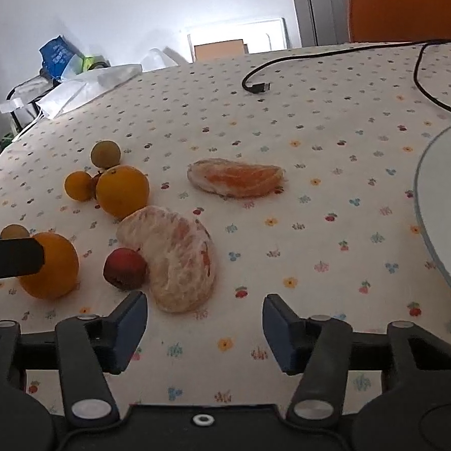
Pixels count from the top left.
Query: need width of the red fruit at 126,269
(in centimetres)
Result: Approx. 2.5 centimetres
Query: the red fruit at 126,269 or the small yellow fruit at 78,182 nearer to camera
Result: The red fruit
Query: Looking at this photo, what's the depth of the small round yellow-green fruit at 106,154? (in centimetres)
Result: Approx. 33.8 centimetres
